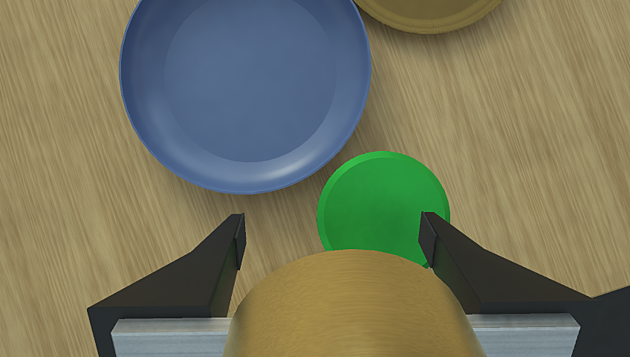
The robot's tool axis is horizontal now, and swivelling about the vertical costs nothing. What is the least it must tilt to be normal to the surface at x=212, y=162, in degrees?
around 68°
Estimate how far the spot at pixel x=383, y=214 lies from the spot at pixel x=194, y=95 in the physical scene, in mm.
around 197 millimetres
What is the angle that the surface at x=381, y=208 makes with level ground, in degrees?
around 0°
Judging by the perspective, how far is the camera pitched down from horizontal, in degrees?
around 88°
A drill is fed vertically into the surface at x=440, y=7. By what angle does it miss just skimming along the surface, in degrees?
around 90°
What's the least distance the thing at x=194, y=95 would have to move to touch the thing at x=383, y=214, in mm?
around 10 millimetres
